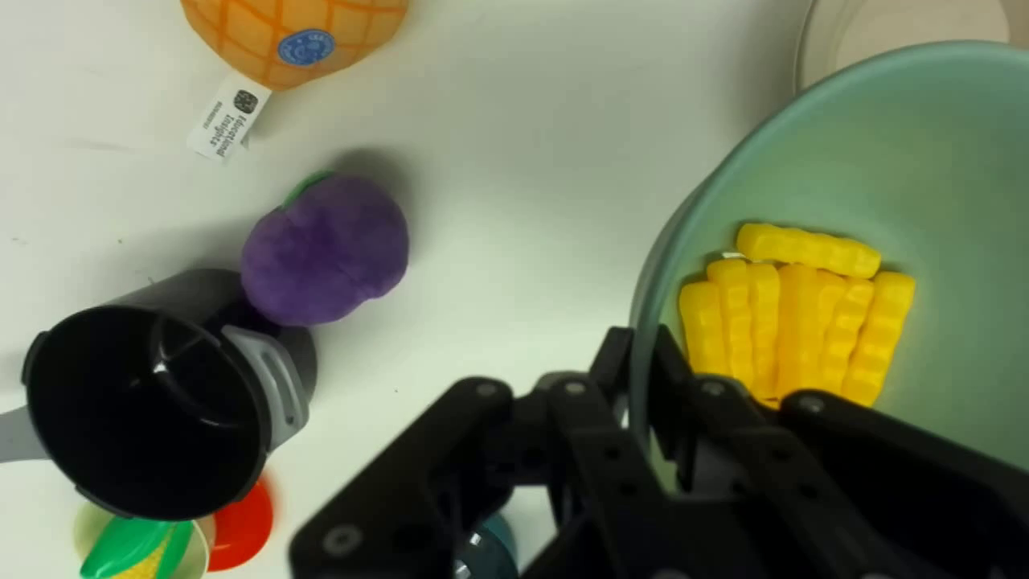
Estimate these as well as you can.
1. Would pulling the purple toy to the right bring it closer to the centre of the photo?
yes
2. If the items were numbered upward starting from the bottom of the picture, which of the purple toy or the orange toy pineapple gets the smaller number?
the purple toy
